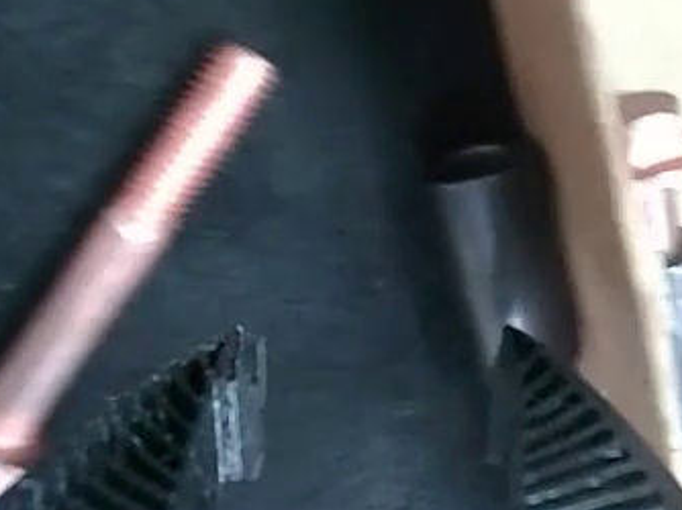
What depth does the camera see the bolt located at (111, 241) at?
139mm.
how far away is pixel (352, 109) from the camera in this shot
144mm.
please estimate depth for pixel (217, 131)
138mm.
